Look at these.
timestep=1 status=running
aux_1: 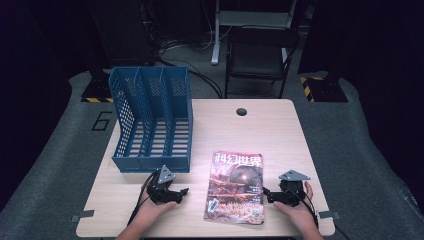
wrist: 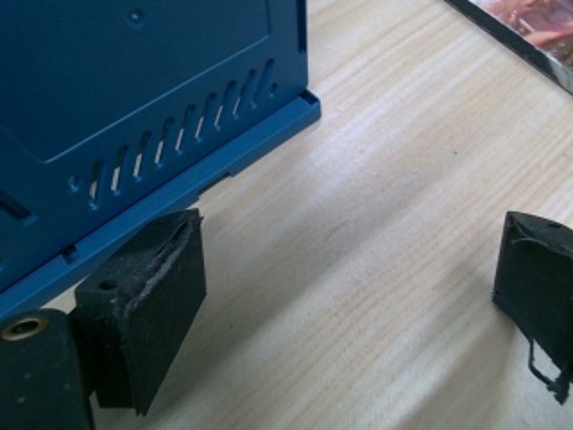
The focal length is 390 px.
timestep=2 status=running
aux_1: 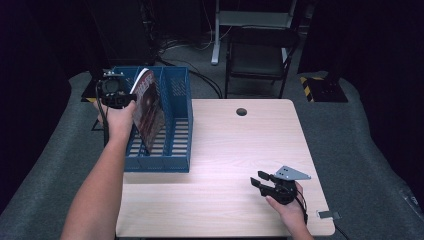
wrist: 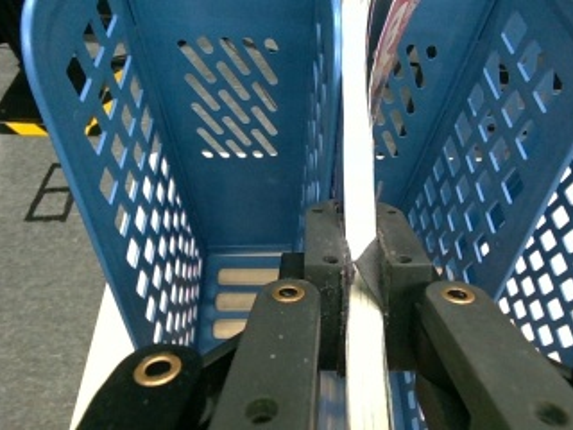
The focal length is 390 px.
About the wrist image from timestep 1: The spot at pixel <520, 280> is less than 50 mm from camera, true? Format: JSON {"value": false}
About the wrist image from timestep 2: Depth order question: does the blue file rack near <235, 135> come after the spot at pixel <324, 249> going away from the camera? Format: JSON {"value": true}
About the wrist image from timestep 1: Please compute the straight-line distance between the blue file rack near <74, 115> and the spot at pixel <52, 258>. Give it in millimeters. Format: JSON {"value_mm": 42}
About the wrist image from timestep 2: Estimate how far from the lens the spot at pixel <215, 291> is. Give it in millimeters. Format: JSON {"value_mm": 354}
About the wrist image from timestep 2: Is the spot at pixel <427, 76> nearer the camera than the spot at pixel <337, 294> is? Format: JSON {"value": false}
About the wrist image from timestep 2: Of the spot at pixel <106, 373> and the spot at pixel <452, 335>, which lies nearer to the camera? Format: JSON {"value": "spot at pixel <452, 335>"}
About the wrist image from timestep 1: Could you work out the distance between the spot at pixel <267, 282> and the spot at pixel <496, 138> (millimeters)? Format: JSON {"value_mm": 86}
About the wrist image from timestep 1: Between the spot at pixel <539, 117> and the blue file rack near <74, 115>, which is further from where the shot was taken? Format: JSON {"value": "spot at pixel <539, 117>"}
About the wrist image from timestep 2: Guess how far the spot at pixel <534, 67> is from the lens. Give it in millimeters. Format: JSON {"value_mm": 150}
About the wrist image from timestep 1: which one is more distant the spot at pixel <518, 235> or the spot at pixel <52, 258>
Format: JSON {"value": "spot at pixel <52, 258>"}
